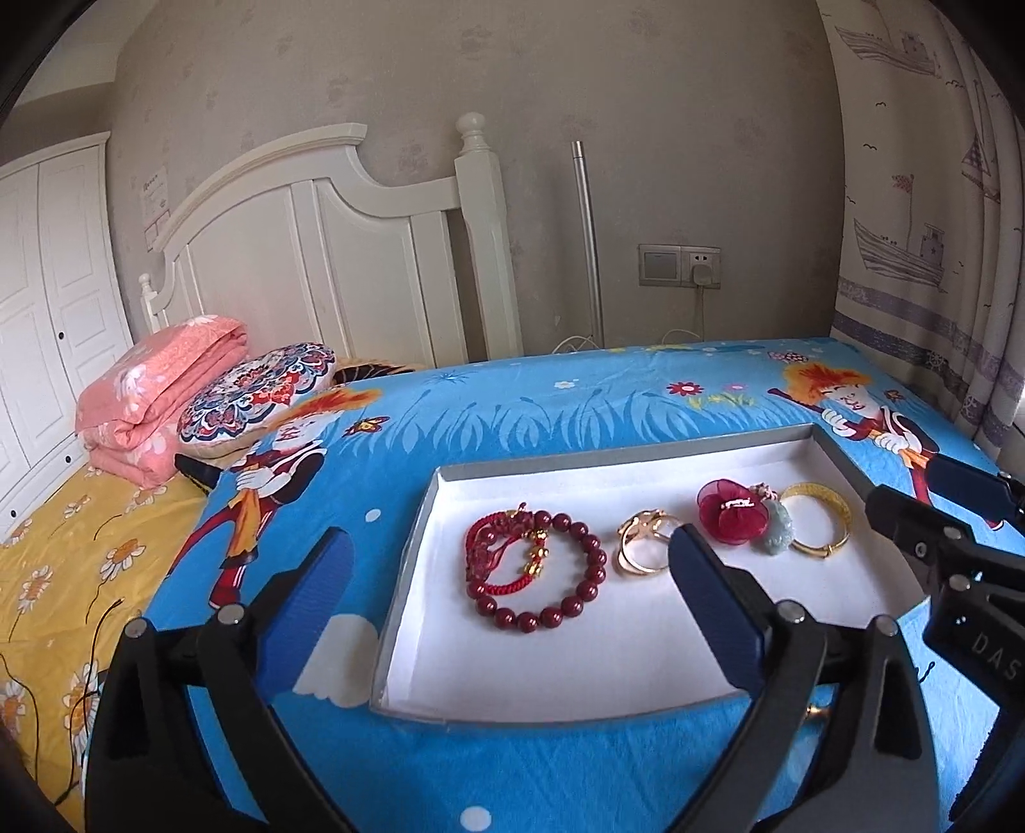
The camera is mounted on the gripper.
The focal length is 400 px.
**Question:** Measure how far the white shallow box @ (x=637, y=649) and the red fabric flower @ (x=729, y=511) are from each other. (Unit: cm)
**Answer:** 9.5 cm.

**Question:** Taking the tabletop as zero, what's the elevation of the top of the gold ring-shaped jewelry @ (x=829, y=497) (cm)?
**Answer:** 1.6 cm.

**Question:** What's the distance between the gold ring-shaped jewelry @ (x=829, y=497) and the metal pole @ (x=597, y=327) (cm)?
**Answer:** 58.1 cm.

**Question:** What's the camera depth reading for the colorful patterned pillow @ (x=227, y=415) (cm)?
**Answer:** 55.2 cm.

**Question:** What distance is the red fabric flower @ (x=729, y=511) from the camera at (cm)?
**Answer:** 19.8 cm.

